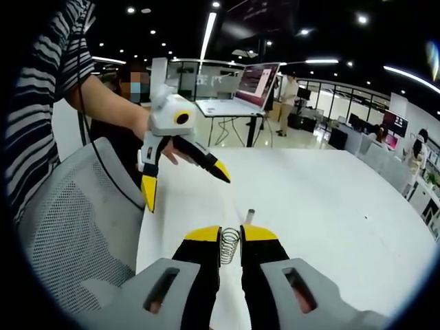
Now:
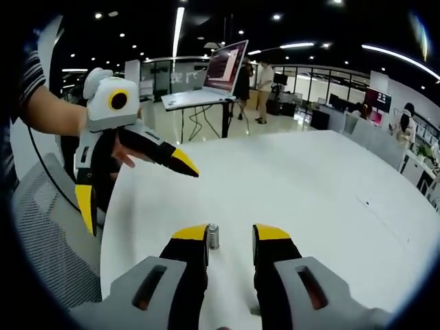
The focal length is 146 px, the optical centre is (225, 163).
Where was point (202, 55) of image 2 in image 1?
[229, 61]
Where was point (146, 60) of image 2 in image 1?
[174, 59]
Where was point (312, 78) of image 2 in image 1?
[334, 95]
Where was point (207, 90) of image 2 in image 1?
[239, 101]
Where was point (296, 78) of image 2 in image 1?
[319, 94]
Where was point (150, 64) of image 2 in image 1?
[177, 63]
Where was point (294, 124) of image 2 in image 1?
[313, 140]
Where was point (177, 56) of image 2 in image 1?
[205, 59]
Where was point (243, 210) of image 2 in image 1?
[265, 208]
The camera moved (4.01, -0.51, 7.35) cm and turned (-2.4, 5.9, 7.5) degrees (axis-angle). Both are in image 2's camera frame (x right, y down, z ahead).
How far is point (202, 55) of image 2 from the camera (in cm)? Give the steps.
In image 1: (229, 61)
Lens distortion: too large to triangulate
Depth ≈ 425.3 cm
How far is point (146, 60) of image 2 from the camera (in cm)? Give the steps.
In image 1: (174, 59)
Lens distortion: too large to triangulate
Depth ≈ 372.0 cm
